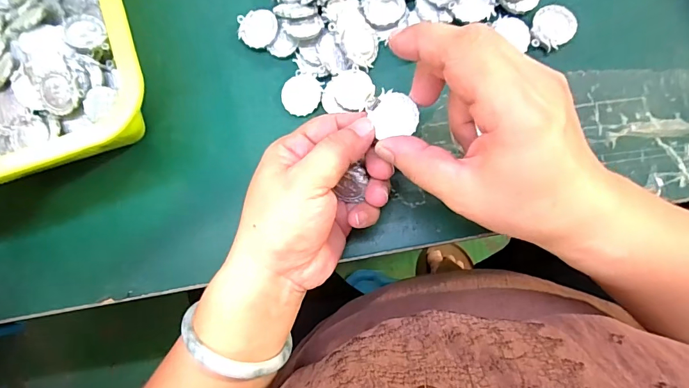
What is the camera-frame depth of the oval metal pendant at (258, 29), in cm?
29.8
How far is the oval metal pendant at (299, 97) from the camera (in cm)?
29.2
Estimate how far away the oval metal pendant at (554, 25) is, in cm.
27.0
